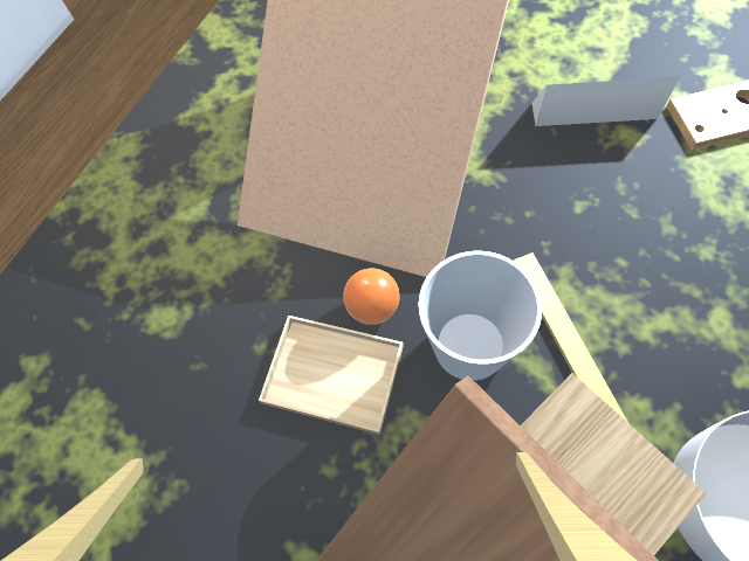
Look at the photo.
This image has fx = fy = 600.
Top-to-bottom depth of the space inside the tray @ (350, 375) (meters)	0.009m
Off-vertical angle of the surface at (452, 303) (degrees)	8°
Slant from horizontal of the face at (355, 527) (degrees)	49°
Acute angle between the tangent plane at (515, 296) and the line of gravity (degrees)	8°
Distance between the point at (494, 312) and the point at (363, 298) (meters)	0.099m
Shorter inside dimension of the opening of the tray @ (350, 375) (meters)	0.065m
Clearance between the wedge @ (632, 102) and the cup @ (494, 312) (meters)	0.180m
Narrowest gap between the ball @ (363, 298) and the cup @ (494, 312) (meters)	0.029m
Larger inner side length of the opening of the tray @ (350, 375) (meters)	0.088m
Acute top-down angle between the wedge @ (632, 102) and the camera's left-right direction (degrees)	1°
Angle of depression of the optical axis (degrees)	65°
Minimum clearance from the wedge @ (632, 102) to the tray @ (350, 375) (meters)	0.237m
